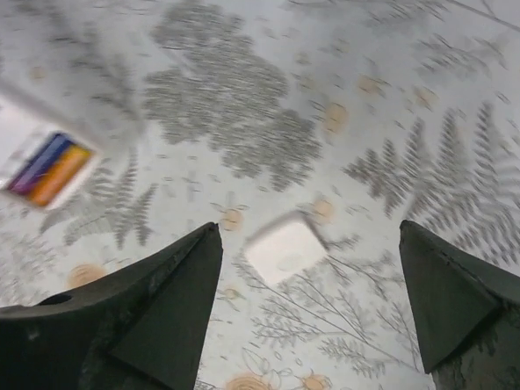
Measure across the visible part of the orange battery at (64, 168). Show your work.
Real size ~ 4.0 cm
Edge pixels: (33, 203), (83, 148)
Size in pixels = sqrt((83 - 33)**2 + (203 - 148)**2) = 74 px
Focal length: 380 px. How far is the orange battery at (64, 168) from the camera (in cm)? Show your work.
Depth = focal length * real size / size in pixels = 380 * 4.0 / 74 = 20.5 cm
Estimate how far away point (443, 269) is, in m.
0.100
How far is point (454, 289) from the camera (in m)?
0.093
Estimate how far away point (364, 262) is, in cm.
24.5
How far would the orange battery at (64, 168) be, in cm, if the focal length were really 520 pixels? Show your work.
Depth = focal length * real size / size in pixels = 520 * 4.0 / 74 = 28.1 cm
